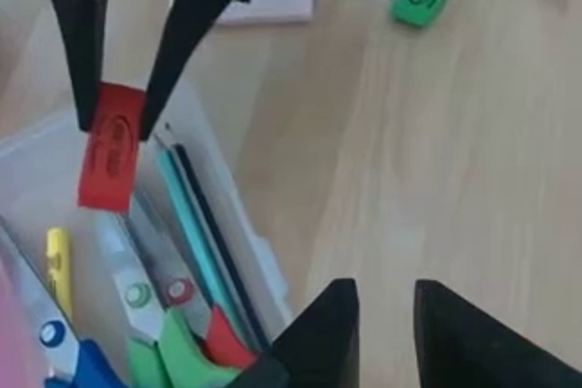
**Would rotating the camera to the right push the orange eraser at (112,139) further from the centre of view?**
yes

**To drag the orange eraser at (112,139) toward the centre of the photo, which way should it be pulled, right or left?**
right

